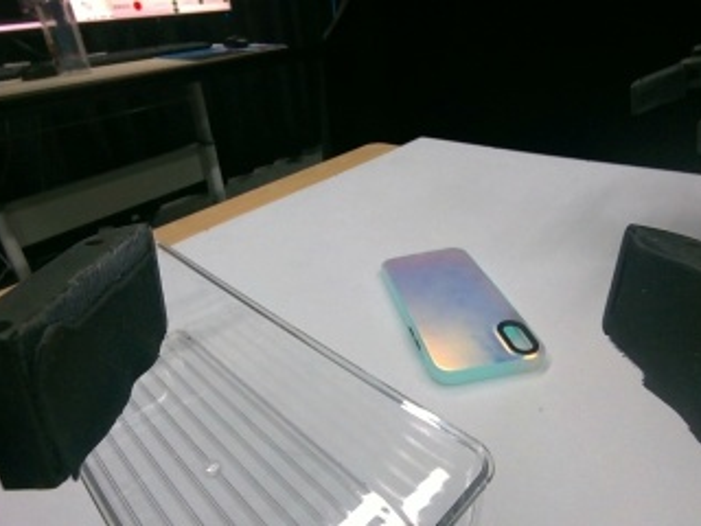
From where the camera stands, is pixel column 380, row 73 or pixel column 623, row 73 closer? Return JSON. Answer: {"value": "pixel column 623, row 73"}
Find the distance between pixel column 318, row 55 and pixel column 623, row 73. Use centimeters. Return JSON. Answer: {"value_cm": 91}
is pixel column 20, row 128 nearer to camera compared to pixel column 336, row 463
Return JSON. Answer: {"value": false}
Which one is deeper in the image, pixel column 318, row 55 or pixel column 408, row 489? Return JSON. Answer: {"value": "pixel column 318, row 55"}
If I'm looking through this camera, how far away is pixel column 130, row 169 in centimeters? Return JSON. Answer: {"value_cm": 171}
